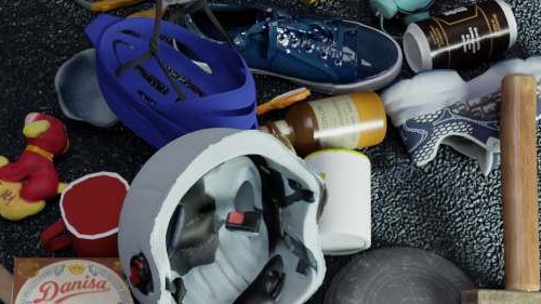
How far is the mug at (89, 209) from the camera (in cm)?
115.9
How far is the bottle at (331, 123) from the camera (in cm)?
120.9
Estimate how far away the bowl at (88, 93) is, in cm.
124.6
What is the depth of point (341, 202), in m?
1.136
